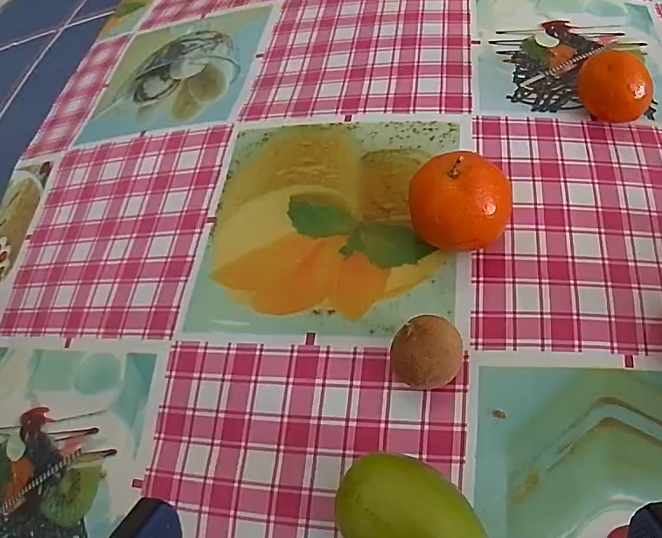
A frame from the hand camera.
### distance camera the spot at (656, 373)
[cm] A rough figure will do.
The spot at (656, 373) sits about 17 cm away.

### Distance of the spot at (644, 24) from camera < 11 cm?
nope

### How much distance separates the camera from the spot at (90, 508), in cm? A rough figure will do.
19 cm from the camera.

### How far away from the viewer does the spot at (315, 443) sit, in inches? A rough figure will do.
About 7 in.

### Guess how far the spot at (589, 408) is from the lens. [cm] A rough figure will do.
Depth: 17 cm.

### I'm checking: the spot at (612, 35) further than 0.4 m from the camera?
nope

